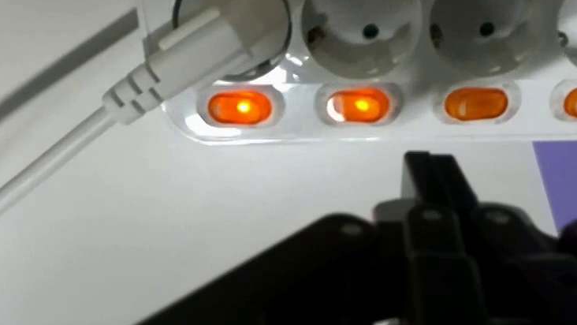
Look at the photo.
<question>The glossy white power strip at (535, 117) or the plug at (239, 23), farther from camera?</question>
<answer>The glossy white power strip</answer>
<question>Which one is closer up, the spot at (335, 100) or the spot at (552, 216)?</question>
<answer>The spot at (335, 100)</answer>
<question>Between the spot at (169, 311) and the spot at (173, 273), which is at greater depth?</question>
<answer>The spot at (173, 273)</answer>
<question>What's the camera's distance to the spot at (153, 220)? Round it.</question>
<answer>11 inches</answer>
<question>20 inches: is the spot at (151, 176) farther than that from the camera? Write 1 for yes and 0 for no.</question>
<answer>0</answer>
<question>Find the depth of the spot at (235, 324). Round it.</question>
<answer>4 inches</answer>
<question>Please determine how far apart the glossy white power strip at (535, 117) and the spot at (173, 273) are. Round it.</question>
<answer>7 inches</answer>
